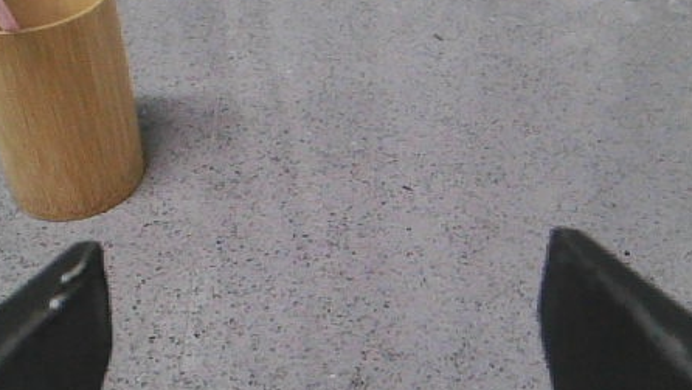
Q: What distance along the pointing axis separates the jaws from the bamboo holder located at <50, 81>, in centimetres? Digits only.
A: 26.3
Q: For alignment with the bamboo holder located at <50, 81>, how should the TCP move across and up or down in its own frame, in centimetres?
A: 14.2 left, then 6.4 down
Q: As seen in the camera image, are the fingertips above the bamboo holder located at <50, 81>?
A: no
